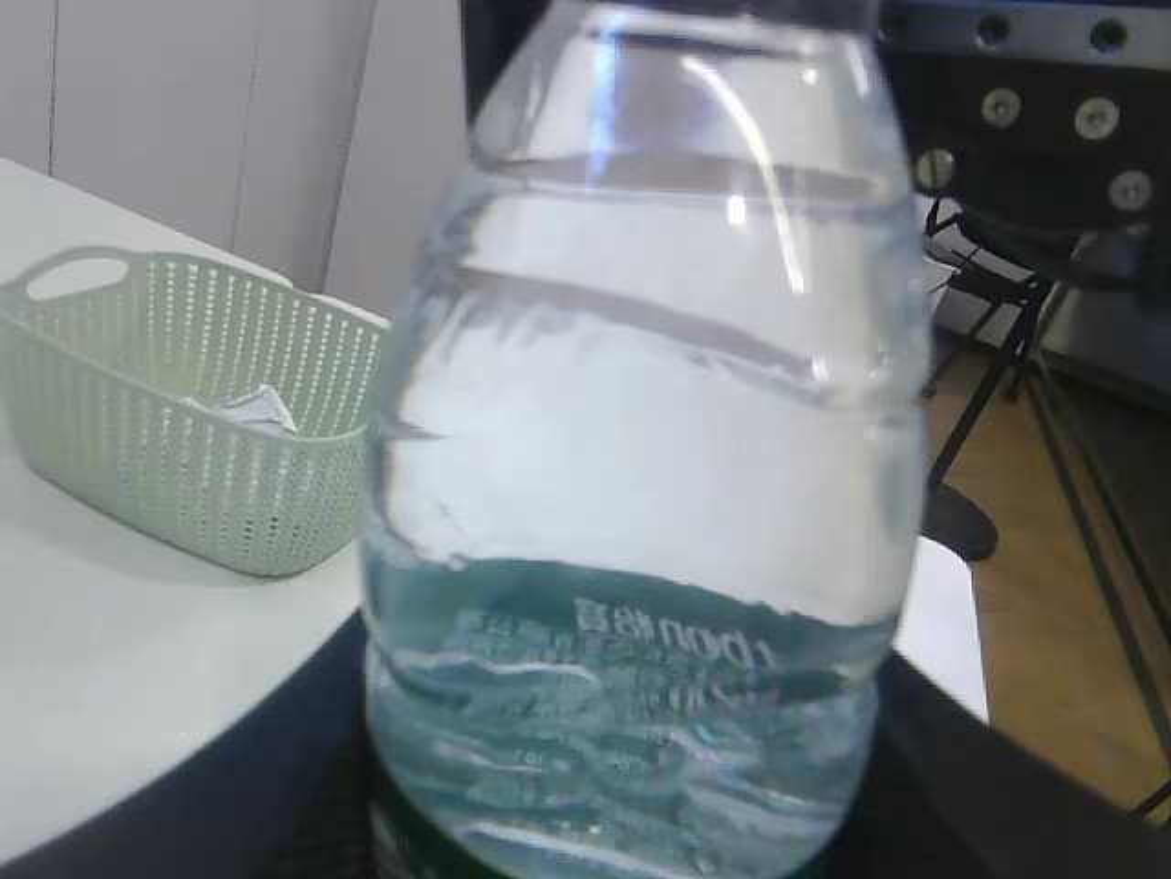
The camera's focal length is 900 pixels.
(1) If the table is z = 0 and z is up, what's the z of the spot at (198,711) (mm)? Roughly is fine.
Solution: Roughly 0 millimeters
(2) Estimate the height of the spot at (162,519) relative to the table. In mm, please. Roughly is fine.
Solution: Roughly 19 millimeters
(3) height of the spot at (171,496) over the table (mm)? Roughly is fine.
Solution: Roughly 37 millimeters
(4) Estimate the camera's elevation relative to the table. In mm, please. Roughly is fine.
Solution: Roughly 312 millimeters
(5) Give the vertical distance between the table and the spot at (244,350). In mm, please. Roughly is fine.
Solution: Roughly 43 millimeters
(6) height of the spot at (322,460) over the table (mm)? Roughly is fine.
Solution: Roughly 80 millimeters
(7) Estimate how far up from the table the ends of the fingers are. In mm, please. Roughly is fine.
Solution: Roughly 234 millimeters
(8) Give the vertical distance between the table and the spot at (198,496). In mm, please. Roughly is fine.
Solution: Roughly 44 millimeters
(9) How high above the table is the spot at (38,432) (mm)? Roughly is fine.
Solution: Roughly 35 millimeters
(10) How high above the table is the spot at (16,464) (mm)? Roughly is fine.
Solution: Roughly 0 millimeters
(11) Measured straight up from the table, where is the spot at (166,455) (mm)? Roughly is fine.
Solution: Roughly 61 millimeters
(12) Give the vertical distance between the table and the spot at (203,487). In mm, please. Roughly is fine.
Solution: Roughly 51 millimeters
